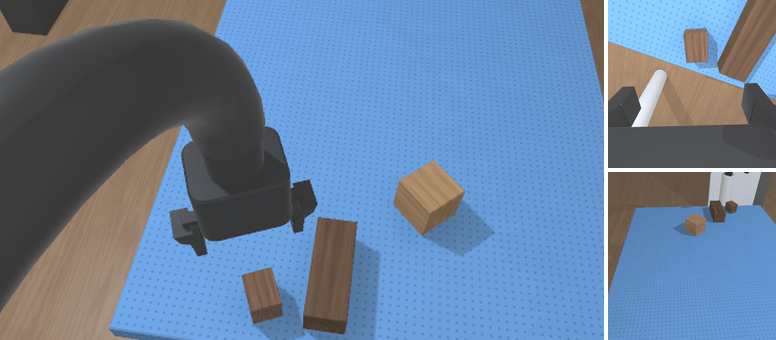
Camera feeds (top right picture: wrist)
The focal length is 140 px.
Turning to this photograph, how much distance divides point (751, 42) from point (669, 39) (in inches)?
5.46

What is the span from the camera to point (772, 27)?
0.649 ft

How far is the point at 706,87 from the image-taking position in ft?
3.516

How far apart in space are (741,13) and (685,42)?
10.6cm

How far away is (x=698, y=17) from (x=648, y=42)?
0.100 m

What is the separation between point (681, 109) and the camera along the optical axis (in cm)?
118.7

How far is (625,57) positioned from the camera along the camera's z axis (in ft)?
3.196

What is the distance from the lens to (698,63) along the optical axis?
0.278 meters

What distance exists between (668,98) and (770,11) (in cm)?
101.5

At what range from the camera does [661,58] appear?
0.276 meters

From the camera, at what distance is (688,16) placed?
23.6 centimetres

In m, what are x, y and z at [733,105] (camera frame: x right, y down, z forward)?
(0.342, 0.181, 1.153)

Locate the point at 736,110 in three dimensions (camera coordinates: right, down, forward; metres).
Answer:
(0.371, 0.221, 1.175)

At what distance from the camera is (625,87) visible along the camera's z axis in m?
0.108

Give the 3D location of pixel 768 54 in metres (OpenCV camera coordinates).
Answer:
(0.146, -0.056, 0.263)

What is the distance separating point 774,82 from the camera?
29.3 centimetres
